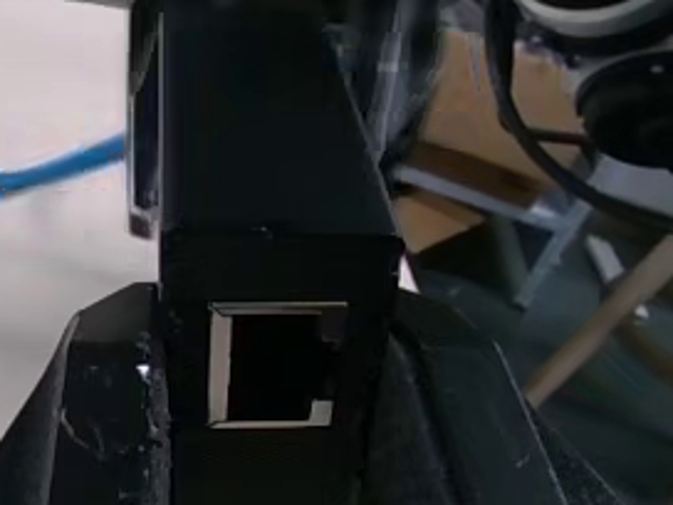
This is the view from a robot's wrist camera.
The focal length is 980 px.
(1) Quick one: depth of the surface at [310, 164], in inches?
Solution: Estimated at 3.6in.
(2) In this image, which is closer: the surface at [382, 243] or the surface at [273, 82]?
Solution: The surface at [382, 243], by the look of it.
(3) What depth does the camera see the surface at [167, 176] at, in inches?
Solution: The camera is 3.5in from the surface at [167, 176].
(4) Give me the depth of the surface at [488, 365]. (in inches)
Solution: That's 3.3in.
(5) Range to the surface at [364, 285], in inches?
Solution: Roughly 3.3in from the viewpoint.
(6) Camera-to-surface at [214, 402] range, in inches?
Solution: 3.4in from the camera.
